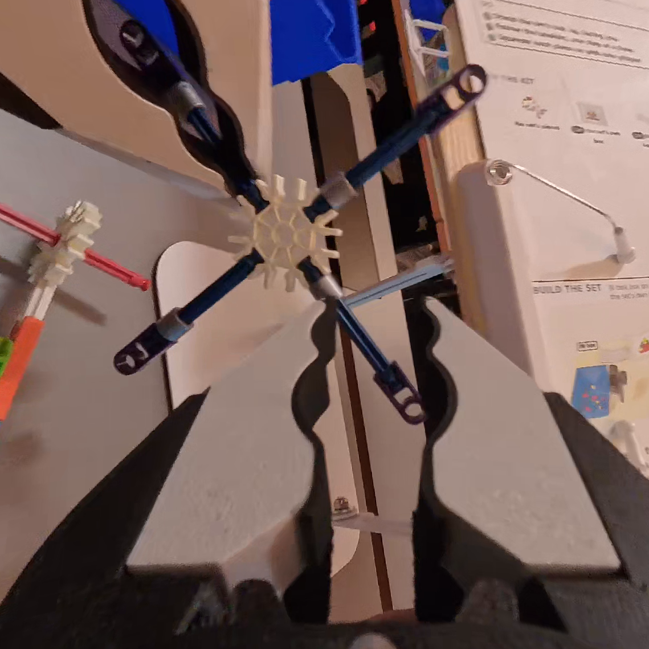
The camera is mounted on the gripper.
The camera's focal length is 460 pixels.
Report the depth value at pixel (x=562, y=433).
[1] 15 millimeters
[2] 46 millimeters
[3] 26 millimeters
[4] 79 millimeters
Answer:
[4] 79 millimeters
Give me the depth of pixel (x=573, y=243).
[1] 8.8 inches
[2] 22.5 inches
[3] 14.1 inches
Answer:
[1] 8.8 inches
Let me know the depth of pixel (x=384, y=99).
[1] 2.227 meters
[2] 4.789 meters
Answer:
[1] 2.227 meters
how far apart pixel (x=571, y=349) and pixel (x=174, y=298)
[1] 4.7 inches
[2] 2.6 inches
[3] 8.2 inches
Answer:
[3] 8.2 inches
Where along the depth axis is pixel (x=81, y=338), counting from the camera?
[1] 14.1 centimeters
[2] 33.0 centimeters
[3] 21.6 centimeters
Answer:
[3] 21.6 centimeters
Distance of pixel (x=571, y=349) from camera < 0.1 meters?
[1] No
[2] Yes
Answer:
[1] No
